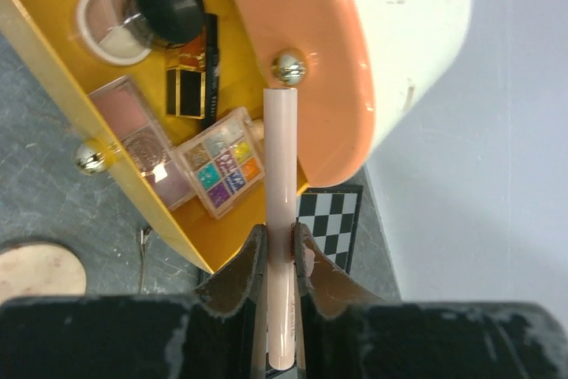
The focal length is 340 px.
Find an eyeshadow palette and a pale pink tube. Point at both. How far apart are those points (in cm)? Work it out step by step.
Eyeshadow palette: pixel (218, 155), depth: about 28.1 cm
Pale pink tube: pixel (278, 98), depth: about 12.9 cm
Difference across the image: about 5.3 cm
Depth difference = 28.1 - 12.9 = 15.2 cm
Straight-line distance = sqrt(difference across the image^2 + depth difference^2) = sqrt(5.3^2 + 15.2^2) = 16.1 cm
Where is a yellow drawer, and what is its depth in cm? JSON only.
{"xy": [202, 234], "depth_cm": 28.4}
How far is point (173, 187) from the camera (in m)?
0.269
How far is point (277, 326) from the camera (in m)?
0.145
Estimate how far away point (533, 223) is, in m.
0.513
